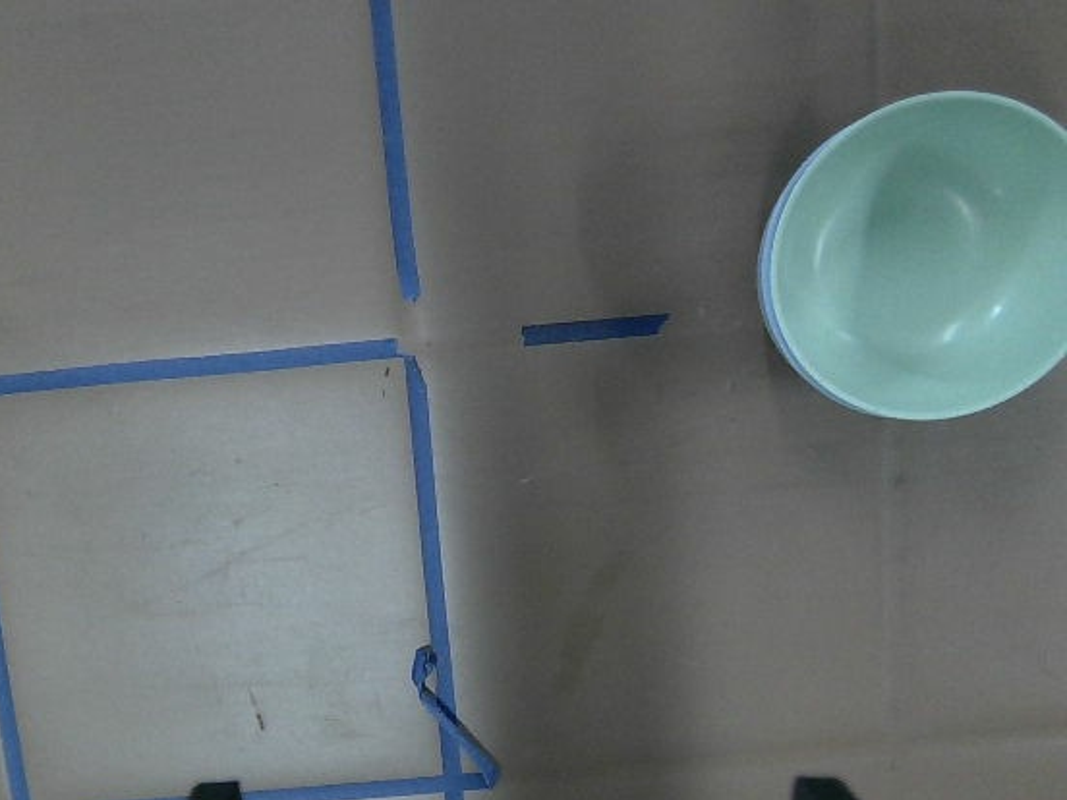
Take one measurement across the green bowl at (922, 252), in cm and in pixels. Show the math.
Actual span ≈ 13.6 cm
Edges: (912, 97), (912, 420)
Span in pixels = 420 − 97 = 323 px
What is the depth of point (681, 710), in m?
0.485
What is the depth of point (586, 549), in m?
0.471
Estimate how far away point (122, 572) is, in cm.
47.6
